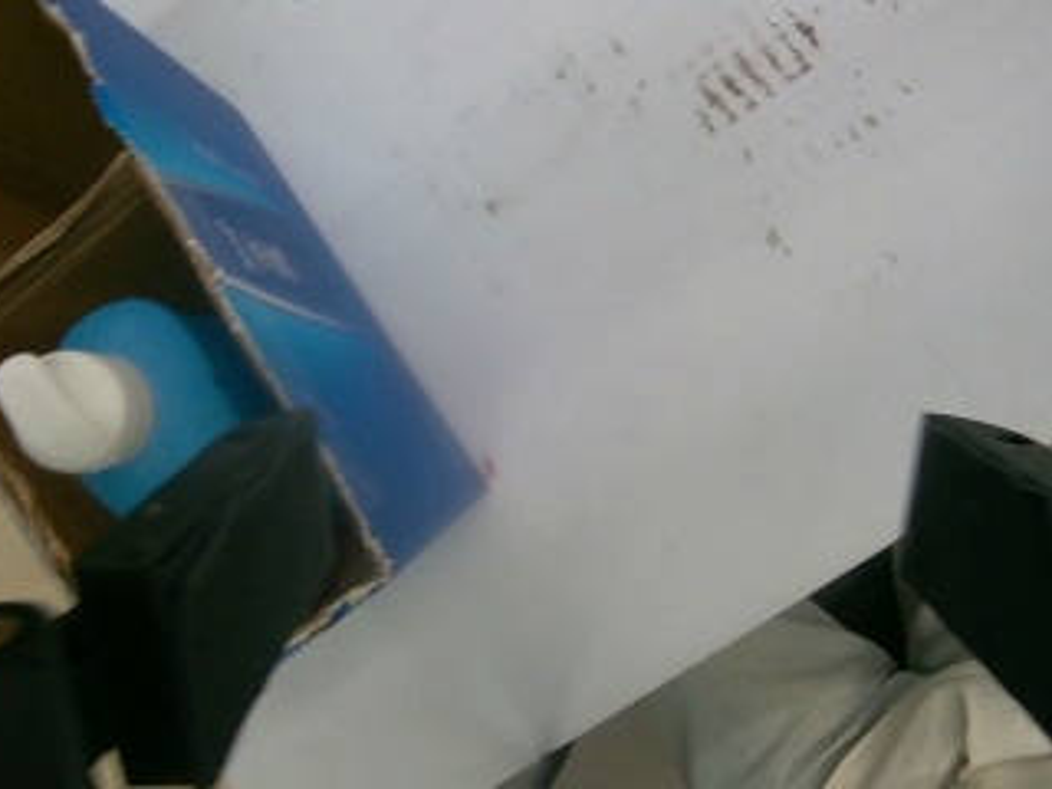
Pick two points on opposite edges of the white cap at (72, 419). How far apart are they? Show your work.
Real span ≈ 3.3 cm
Edges: (72, 350), (72, 475)
Apparent span = 475 − 350 = 125 px
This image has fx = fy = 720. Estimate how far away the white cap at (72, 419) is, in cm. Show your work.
Distance = focal length × real span ÷ apparent span = 720 × 3.3 ÷ 125 = 19.0 cm
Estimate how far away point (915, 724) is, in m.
0.46
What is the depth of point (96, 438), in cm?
18.8
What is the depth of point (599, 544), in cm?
37.4
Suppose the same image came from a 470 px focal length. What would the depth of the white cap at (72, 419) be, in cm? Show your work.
Distance = focal length × real span ÷ apparent span = 470 × 3.3 ÷ 125 = 12.4 cm
